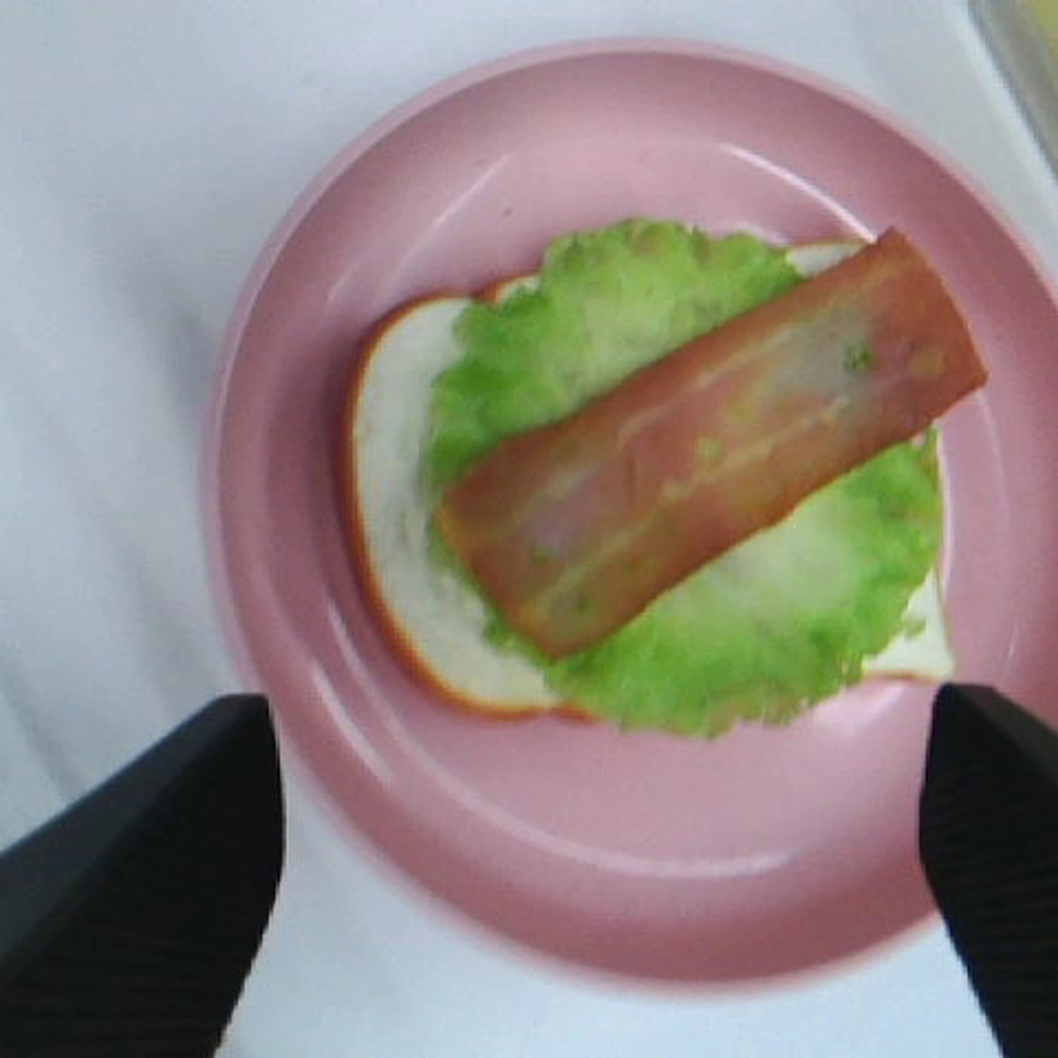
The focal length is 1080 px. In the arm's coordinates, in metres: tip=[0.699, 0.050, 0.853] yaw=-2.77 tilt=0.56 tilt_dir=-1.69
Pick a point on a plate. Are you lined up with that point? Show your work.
Plate: pixel (748, 854)
Spot straight below the gripper: (442, 695)
Error right in the image ≈ 0.074 m
Error up in the image ≈ -0.038 m
Image right, in the arm's axes = (cos(yaw), sin(yaw)) = (cos(-2.77), sin(-2.77)) = (-0.932, -0.363)
Image up, in the arm's axes = (-sin(yaw), cos(yaw)) = (0.363, -0.932)
Move = error right × image right + error up × image up = 0.074 × (-0.932, -0.363) + (-0.038) × (0.363, -0.932) = (-0.083, 0.009) m
Goal = tip + move = (0.699, 0.050) + (-0.083, 0.009) = (0.616, 0.059) m
Length of the move = √((-0.083)² + 0.009²) = 0.083 m
Lined up (within 0.02 m)? 0.083 ≥ 0.02, so no
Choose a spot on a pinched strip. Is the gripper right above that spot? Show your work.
Pinched strip: pixel (596, 508)
Spot straight below the gripper: (442, 695)
Error right in the image ≈ 0.026 m
Error up in the image ≈ 0.037 m
Image right, in the arm's axes = (cos(yaw), sin(yaw)) = (cos(-2.77), sin(-2.77)) = (-0.932, -0.363)
Image up, in the arm's axes = (-sin(yaw), cos(yaw)) = (0.363, -0.932)
Move = error right × image right + error up × image up = 0.026 × (-0.932, -0.363) + 0.037 × (0.363, -0.932) = (-0.011, -0.044) m
Goal = tip + move = (0.699, 0.050) + (-0.011, -0.044) = (0.688, 0.006) m
Length of the move = √((-0.011)² + (-0.044)²) = 0.045 m
Lined up (within 0.02 m)? 0.045 ≥ 0.02, so no
